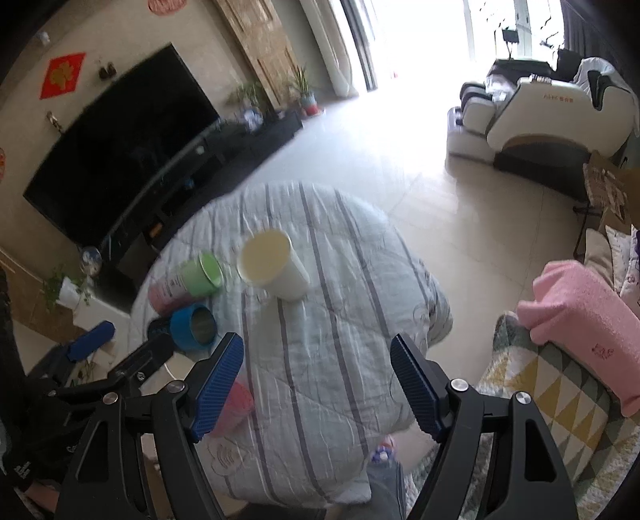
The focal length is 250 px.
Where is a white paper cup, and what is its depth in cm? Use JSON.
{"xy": [270, 264], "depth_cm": 27.0}
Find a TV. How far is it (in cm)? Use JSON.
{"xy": [143, 120], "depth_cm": 111.9}
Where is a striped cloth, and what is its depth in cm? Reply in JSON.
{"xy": [316, 371], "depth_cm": 28.1}
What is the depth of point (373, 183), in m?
1.369
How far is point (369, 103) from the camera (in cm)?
190.3
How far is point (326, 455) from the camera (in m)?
0.227
